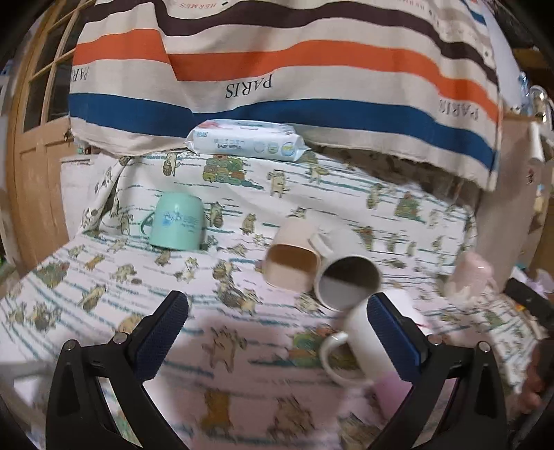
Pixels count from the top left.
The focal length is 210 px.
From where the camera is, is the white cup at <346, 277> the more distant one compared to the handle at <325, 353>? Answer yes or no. Yes
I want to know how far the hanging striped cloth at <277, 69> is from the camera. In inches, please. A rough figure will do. 14 in
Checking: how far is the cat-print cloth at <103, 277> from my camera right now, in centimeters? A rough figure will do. 22 cm
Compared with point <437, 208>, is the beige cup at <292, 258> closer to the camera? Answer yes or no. Yes
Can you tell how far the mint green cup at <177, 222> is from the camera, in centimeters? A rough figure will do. 30 cm
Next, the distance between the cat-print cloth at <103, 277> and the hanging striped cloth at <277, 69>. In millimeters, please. 484 mm
